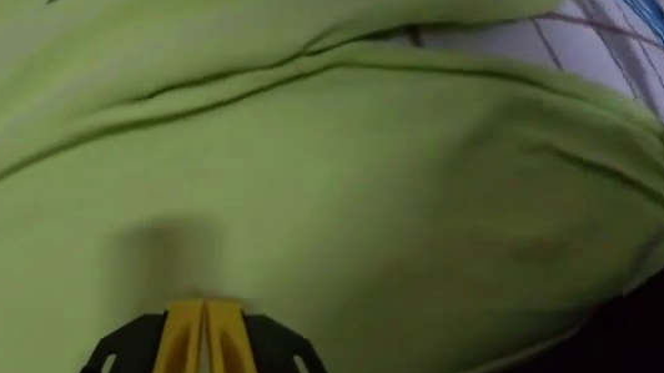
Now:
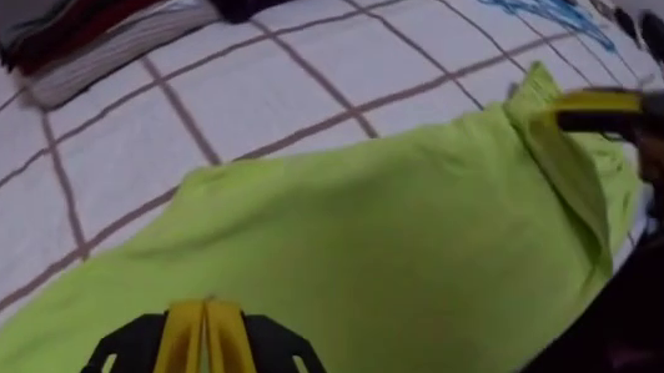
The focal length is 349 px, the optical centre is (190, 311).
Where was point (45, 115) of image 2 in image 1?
out of view
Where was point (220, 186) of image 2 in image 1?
[186, 39]
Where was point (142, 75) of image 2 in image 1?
out of view
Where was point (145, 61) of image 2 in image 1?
out of view
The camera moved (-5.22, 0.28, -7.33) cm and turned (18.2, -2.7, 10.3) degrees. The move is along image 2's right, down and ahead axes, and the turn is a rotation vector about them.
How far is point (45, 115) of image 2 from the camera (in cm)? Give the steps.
Same point in image 1: out of view, so can't triangulate
Depth ≈ 47.9 cm
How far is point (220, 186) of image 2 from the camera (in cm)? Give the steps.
Same point in image 1: (186, 39)
Lens distortion: too large to triangulate
Depth ≈ 34.5 cm
